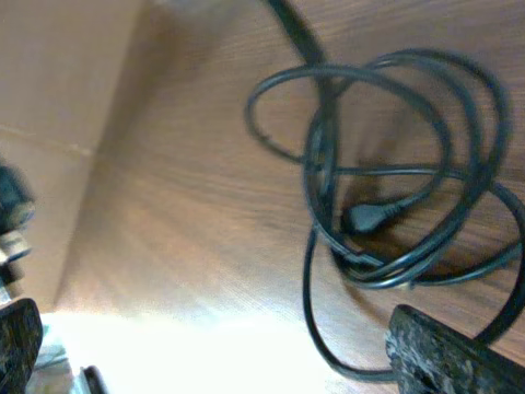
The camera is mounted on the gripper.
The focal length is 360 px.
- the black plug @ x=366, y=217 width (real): 2.0 centimetres.
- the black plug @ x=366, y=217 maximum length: 3.5 centimetres.
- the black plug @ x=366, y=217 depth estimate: 23.4 centimetres.
